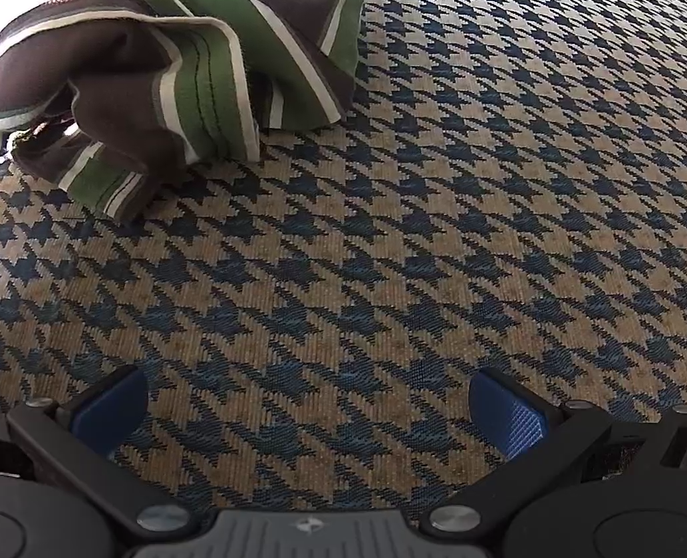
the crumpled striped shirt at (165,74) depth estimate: 6.3 inches
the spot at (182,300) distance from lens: 6.6 inches
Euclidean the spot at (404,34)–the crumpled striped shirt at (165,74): 6.2 inches
